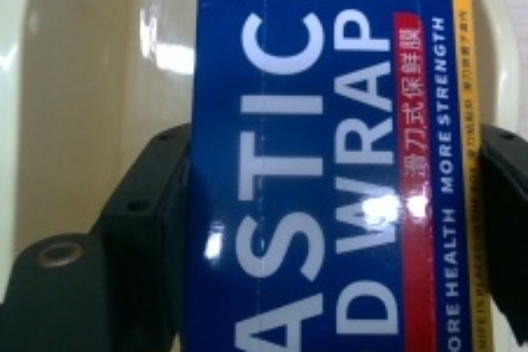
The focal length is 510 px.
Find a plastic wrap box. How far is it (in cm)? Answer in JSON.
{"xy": [330, 162], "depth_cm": 8.9}
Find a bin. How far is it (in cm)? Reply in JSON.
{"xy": [78, 57], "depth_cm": 20.4}
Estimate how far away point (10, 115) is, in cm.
14.8
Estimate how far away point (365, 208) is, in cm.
8.7
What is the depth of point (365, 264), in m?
0.085
